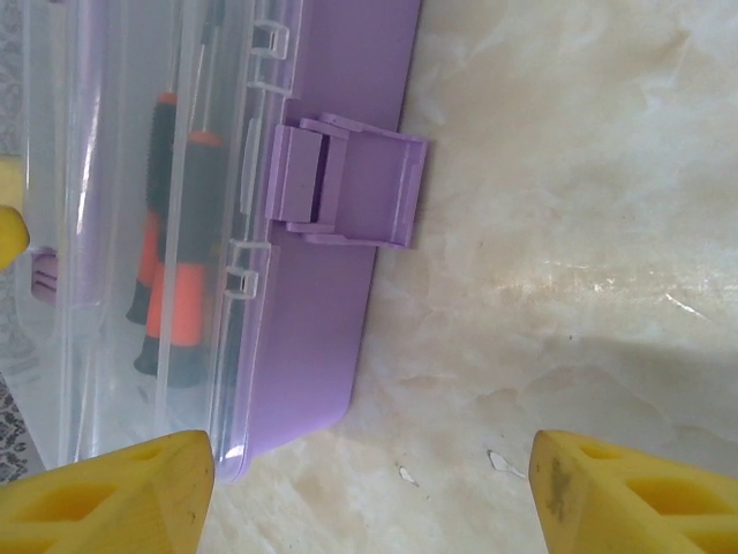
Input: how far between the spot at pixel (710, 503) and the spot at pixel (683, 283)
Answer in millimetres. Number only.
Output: 90
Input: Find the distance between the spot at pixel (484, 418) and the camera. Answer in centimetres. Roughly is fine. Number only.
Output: 18
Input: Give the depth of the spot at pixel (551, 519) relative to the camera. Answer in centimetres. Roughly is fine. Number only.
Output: 9
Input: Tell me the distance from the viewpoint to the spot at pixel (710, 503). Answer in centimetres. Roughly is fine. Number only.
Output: 7
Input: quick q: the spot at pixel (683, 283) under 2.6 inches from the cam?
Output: No.
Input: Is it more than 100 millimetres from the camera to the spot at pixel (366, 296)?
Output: Yes.
